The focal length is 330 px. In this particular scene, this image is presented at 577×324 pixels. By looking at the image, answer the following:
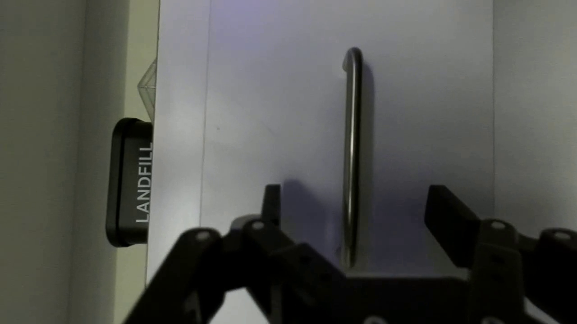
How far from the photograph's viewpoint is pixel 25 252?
684 millimetres

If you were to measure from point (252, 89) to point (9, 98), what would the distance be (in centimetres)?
68.5

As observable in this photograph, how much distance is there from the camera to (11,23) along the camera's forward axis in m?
0.630

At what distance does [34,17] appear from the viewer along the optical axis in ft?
2.265

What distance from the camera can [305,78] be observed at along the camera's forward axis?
0.590 feet

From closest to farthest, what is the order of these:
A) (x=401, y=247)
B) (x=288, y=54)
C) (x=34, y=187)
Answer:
(x=401, y=247), (x=288, y=54), (x=34, y=187)

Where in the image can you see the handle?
(353, 148)

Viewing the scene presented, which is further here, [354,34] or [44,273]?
[44,273]

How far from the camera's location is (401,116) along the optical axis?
0.170 meters

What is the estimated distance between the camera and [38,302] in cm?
73.0

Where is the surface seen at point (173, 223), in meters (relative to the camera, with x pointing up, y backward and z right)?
(-0.037, -0.204, -0.073)

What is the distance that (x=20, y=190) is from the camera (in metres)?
0.664

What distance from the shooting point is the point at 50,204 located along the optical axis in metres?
0.759

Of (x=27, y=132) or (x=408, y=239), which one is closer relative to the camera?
(x=408, y=239)

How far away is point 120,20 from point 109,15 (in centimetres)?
3.3

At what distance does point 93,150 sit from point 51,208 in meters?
0.171

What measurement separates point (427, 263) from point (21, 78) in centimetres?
81.0

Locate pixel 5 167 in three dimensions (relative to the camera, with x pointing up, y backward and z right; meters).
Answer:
(-0.008, -0.623, -0.538)
